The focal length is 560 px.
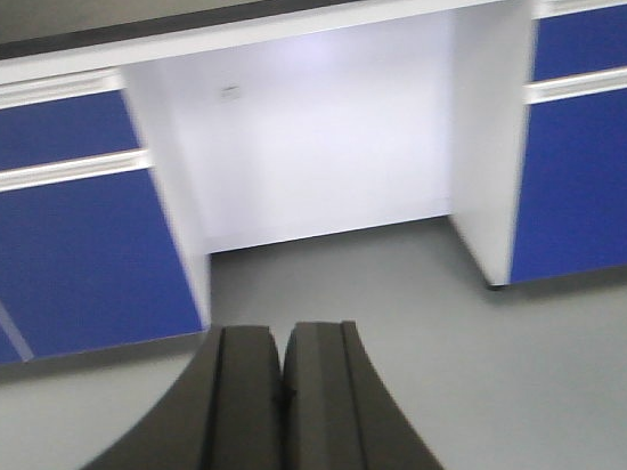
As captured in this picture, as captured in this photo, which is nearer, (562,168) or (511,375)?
(562,168)

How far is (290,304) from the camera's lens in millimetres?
1351

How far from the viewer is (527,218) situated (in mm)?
1114

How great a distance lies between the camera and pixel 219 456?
80 mm

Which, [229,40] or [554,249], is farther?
[554,249]

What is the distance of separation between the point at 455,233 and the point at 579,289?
1.051ft

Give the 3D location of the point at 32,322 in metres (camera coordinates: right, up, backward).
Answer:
(-0.575, -0.179, -1.129)

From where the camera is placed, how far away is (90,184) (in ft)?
3.129

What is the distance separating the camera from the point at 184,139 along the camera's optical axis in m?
1.294

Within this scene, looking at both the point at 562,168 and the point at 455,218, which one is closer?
the point at 562,168

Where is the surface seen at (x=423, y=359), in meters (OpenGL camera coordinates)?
(0.227, -0.258, -1.185)

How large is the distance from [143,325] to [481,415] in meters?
0.694

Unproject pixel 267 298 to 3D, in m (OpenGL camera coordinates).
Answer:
(-0.113, -0.155, -1.373)

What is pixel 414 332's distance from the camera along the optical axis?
1.247 m

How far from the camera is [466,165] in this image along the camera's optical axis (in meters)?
1.317

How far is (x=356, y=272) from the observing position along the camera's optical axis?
1.415 meters

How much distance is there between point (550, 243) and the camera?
1.161 metres

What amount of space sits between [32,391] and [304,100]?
2.922 ft

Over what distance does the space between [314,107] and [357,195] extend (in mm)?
278

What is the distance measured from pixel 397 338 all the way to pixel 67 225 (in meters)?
0.713

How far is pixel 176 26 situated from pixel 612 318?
3.418 feet

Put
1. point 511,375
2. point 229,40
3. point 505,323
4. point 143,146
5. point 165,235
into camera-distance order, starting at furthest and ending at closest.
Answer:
point 505,323 → point 511,375 → point 165,235 → point 143,146 → point 229,40

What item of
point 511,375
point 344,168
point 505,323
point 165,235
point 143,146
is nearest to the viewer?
point 143,146
